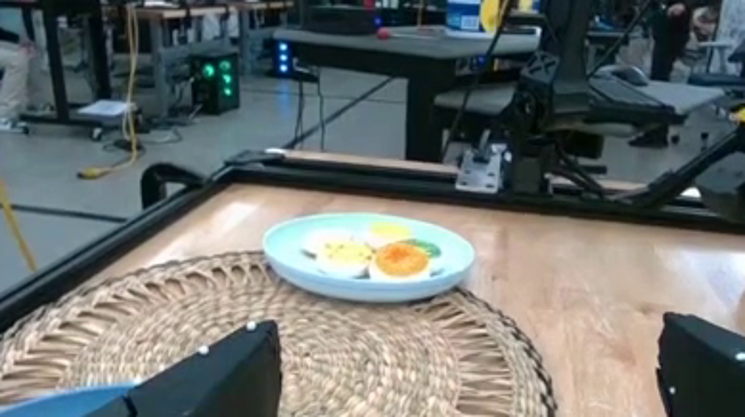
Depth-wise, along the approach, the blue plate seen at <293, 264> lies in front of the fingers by 37.1 cm.
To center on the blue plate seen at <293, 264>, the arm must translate left.
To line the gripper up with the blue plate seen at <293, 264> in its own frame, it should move 10.4 cm left and 15.0 cm down.
